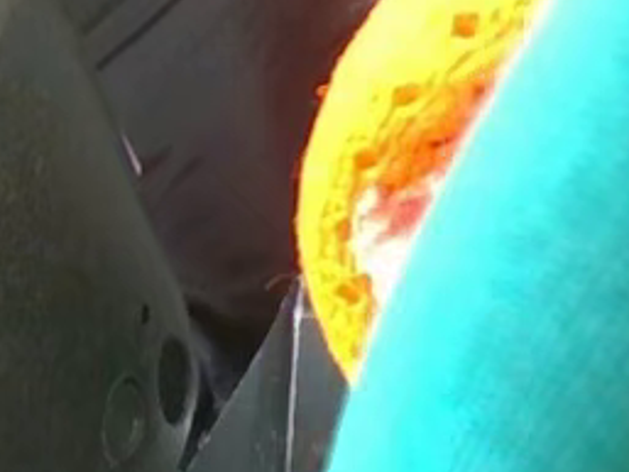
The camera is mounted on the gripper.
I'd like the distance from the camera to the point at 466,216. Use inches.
It's 2.2 in away.

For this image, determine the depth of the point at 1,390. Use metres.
Around 0.189 m.

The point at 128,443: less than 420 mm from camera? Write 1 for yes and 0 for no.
1

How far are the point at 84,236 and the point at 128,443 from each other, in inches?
roughly 2.0 in

